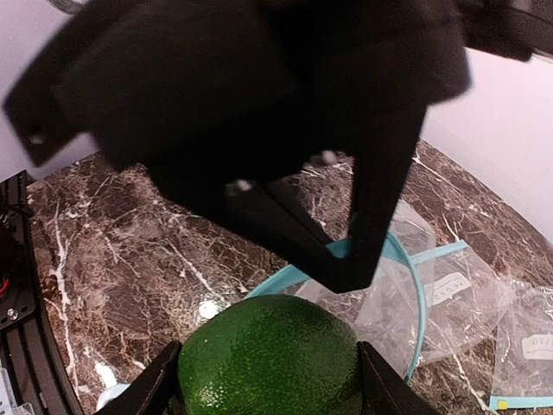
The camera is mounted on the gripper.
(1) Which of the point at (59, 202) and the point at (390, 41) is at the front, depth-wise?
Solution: the point at (390, 41)
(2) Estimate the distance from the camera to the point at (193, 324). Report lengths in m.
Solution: roughly 0.283 m
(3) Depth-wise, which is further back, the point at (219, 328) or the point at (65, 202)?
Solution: the point at (65, 202)
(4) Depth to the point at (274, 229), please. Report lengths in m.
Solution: roughly 0.084 m
